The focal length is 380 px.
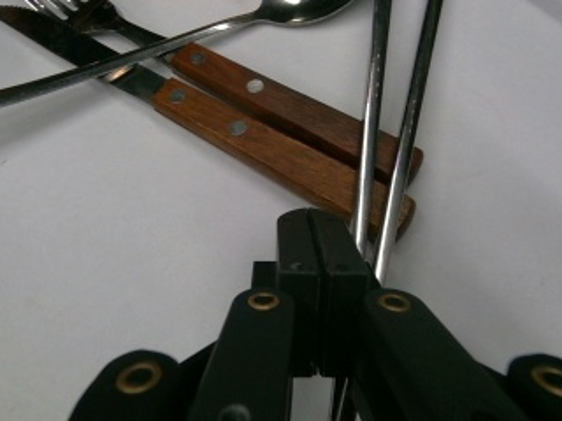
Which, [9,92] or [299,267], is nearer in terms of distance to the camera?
[299,267]

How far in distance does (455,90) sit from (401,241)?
62 millimetres

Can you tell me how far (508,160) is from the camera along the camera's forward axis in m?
0.126

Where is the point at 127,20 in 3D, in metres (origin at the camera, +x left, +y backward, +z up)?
(0.066, -0.160, 0.082)

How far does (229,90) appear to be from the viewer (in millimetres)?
133

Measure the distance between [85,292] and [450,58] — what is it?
15.2cm

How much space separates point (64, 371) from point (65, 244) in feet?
0.131

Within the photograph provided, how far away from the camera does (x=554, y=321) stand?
0.345 ft

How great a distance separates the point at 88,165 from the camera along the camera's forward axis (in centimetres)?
13.6

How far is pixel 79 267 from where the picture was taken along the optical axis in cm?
12.1

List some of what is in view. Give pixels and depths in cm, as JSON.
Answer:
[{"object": "metal chopsticks", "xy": [404, 141], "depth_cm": 11.9}]

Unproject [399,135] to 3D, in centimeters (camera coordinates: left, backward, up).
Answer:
(-4.0, -13.1, 2.5)

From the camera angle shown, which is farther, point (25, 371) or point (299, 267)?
point (25, 371)

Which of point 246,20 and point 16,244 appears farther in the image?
point 246,20

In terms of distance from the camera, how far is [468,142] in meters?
0.129

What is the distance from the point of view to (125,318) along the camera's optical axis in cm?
11.3

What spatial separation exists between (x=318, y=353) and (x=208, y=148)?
0.282 feet

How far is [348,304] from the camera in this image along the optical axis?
0.071m
